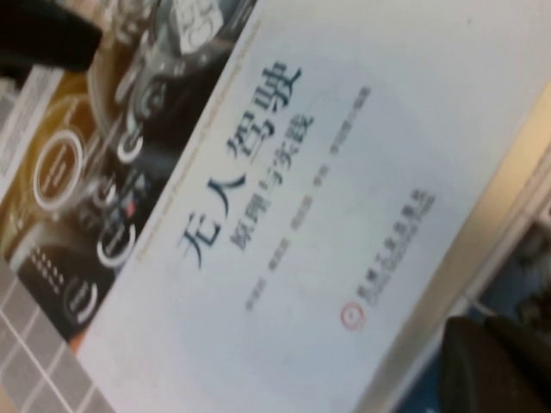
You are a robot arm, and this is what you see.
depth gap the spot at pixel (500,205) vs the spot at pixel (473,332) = 2.5 centimetres.
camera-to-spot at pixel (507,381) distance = 8.7 centimetres.
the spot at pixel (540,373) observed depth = 9.1 centimetres.
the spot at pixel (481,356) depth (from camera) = 9.6 centimetres.
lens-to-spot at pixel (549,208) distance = 12.4 centimetres.
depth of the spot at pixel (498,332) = 10.6 centimetres.
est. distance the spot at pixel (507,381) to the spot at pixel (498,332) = 2.0 centimetres.
